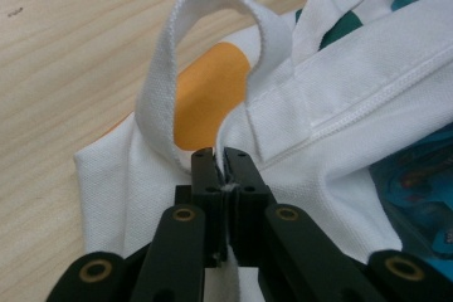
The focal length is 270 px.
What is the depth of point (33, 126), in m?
0.13
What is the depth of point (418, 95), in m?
0.12
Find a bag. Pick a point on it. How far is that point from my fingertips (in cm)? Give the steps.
Where the fingertips would meet: at (219, 169), depth ≈ 11.4 cm
Bag: at (330, 106), depth ≈ 13.0 cm
Forward = object depth − fingertip depth = 13.0 − 11.4 = 1.6 cm
Right of the fingertips ≈ 5.4 cm
Down from the fingertips ≈ -2.9 cm
Straight-line distance = √(forward² + right² + down²) = √(1.6² + 5.4² + (-2.9)²) = 6.3 cm
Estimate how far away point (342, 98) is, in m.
0.13
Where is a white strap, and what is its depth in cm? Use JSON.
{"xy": [154, 106], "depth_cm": 9.7}
